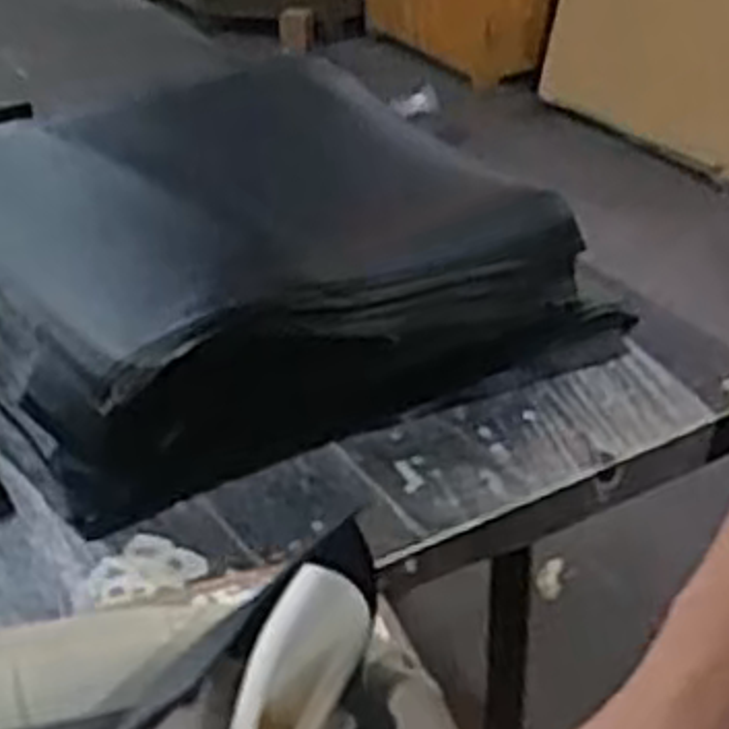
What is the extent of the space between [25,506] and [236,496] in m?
0.206

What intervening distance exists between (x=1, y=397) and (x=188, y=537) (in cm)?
28.0

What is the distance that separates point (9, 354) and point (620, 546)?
3.964ft

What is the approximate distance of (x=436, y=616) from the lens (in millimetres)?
1961

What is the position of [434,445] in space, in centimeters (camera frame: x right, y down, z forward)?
(7.3, 8.3, 141.4)

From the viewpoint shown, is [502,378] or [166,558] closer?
[166,558]

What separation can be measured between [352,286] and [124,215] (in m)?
0.307

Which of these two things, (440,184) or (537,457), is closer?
(537,457)

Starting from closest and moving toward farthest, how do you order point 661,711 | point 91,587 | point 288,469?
point 661,711 → point 91,587 → point 288,469

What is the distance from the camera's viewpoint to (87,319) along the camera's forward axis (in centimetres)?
128.6

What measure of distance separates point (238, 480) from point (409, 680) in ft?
2.405

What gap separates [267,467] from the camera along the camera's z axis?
138.2 centimetres

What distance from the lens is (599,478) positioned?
1.378 m

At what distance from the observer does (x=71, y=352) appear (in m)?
1.250

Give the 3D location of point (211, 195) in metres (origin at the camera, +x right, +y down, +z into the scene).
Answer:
(-0.181, -0.200, 1.566)

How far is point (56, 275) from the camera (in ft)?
4.455

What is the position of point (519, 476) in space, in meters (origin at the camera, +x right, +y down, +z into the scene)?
(0.155, 0.110, 1.367)

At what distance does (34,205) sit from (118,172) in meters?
0.110

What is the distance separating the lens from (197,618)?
67.2 cm

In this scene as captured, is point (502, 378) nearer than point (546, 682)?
Yes

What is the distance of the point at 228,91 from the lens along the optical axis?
1739 millimetres

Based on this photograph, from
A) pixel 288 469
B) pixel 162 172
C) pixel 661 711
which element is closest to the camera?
pixel 661 711

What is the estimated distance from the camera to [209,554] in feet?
4.171
